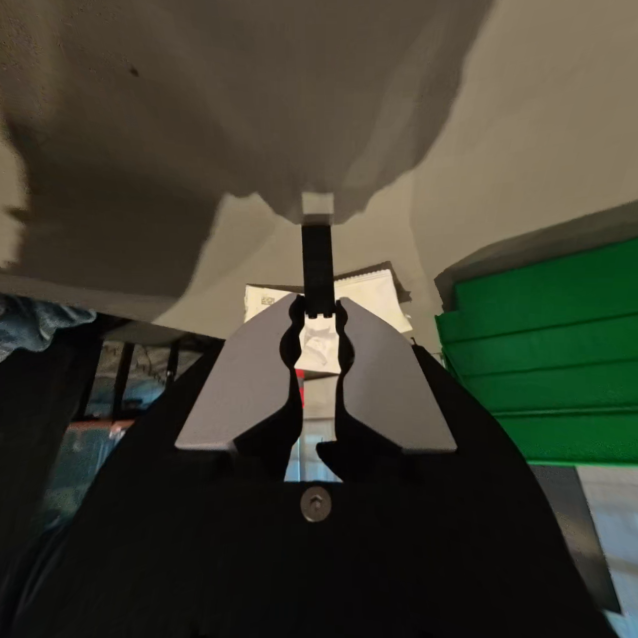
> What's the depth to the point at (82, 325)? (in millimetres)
490
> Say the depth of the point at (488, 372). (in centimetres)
18
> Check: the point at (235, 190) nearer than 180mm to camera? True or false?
true
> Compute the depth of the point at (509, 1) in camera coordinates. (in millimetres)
71
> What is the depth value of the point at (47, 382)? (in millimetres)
491
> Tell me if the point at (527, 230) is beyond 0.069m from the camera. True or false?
true
